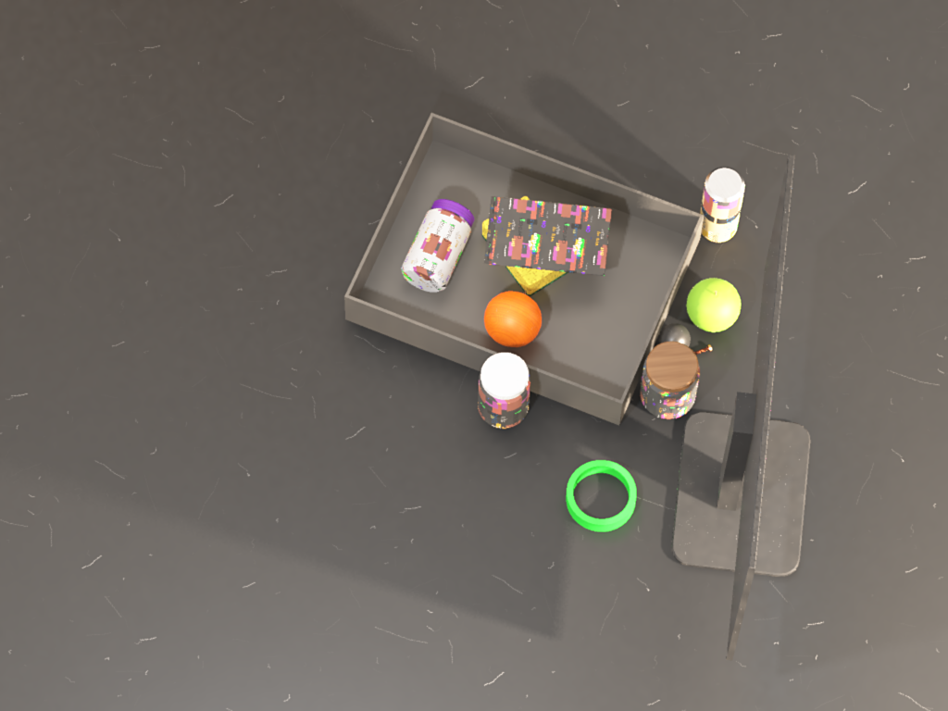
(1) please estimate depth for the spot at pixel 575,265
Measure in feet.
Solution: 16.2 feet
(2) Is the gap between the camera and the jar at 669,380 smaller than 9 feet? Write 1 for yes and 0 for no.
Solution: 0
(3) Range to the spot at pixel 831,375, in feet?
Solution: 16.2 feet
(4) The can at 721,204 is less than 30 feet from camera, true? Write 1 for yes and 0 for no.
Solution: 1
